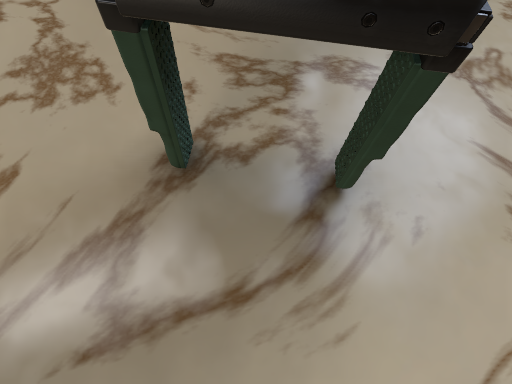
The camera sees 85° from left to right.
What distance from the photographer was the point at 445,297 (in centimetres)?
17.3

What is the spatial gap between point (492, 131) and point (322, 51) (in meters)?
0.167

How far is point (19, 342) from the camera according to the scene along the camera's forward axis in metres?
0.140

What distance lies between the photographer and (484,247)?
0.632 feet

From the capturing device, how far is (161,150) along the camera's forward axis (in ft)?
0.658

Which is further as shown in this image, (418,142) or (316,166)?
(418,142)

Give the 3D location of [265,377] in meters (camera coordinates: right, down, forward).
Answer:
(0.005, 0.095, 0.144)

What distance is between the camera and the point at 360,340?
0.515ft

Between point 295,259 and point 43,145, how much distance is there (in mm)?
185

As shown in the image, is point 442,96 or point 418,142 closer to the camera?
point 418,142

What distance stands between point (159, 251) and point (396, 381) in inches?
5.83

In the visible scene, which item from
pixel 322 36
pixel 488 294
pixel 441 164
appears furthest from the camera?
pixel 441 164

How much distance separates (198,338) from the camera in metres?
0.149

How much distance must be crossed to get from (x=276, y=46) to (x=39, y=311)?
269 mm

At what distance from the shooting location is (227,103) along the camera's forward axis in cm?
22.8

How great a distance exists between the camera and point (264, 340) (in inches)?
5.98

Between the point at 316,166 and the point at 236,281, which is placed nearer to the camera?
the point at 236,281

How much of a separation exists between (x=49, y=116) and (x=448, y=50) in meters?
0.240

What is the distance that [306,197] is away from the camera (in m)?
0.196

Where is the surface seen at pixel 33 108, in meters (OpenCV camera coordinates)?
(-0.162, -0.061, 0.205)

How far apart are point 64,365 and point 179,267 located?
69 mm

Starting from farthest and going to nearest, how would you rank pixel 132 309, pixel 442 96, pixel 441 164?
pixel 442 96 → pixel 441 164 → pixel 132 309

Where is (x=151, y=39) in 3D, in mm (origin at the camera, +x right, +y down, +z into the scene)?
(-42, -62, 114)
